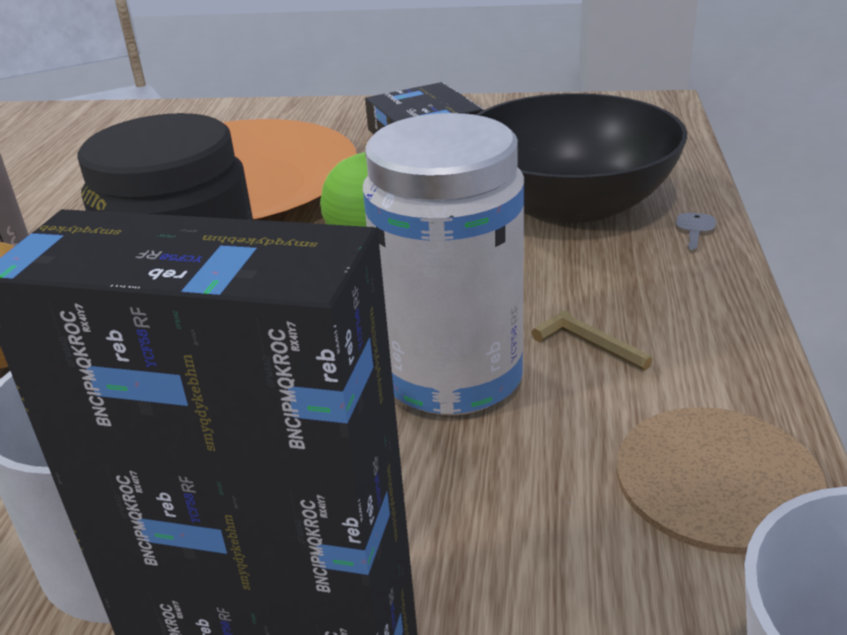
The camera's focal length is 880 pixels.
How much more distant from the viewpoint is the key @ (695, 227) than the jar @ (449, 257)?
a) 0.29 m
b) 0.19 m
c) 0.13 m
Answer: b) 0.19 m
Tell me the distance from the viewpoint to the coaster @ (712, 474).
a) 0.22 m
b) 0.13 m
c) 0.08 m
d) 0.38 m
Answer: d) 0.38 m
please estimate depth for the spot at (655, 423)
a) 0.41 m
b) 0.21 m
c) 0.05 m
d) 0.10 m
Answer: a) 0.41 m
Let me check the distance from the coaster @ (712, 474) to the key @ (695, 227).
a) 0.11 m
b) 0.16 m
c) 0.07 m
d) 0.23 m
Answer: d) 0.23 m
